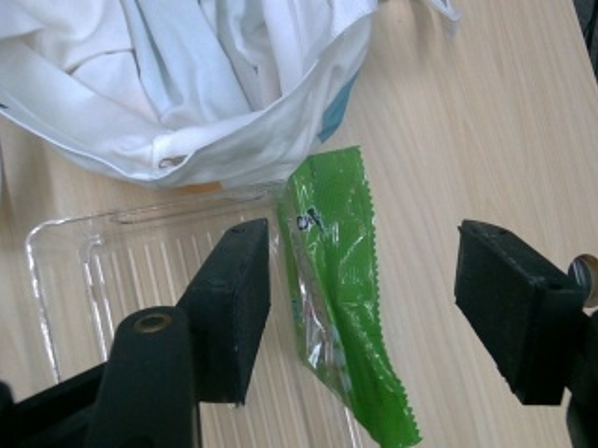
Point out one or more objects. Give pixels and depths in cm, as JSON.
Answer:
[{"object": "tray", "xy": [109, 271], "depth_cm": 27.4}, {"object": "bag", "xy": [165, 77], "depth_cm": 27.6}, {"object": "packet", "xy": [335, 280], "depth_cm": 15.9}]

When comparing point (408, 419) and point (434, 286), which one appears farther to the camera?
point (434, 286)

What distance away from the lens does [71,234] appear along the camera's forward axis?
273 mm

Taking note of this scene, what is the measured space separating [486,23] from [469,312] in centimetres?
36.5

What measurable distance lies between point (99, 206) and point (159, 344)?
0.242 m

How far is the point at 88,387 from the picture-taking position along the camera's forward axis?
0.224 feet

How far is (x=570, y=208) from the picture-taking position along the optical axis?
360mm

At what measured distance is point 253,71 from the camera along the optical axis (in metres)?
0.296

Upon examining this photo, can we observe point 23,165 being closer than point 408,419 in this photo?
No

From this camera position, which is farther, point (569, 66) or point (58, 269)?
point (569, 66)

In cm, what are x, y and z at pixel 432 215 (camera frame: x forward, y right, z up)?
(32.9, 11.1, 0.7)

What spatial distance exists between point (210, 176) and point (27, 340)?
0.525ft

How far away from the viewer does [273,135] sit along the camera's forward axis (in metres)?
0.209

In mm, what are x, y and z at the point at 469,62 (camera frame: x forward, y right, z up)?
(354, 154, 146)

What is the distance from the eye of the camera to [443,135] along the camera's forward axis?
340 mm

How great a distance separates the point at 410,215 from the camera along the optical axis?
325 millimetres

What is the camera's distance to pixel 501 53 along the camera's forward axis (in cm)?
36.4

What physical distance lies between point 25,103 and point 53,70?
0.102 feet
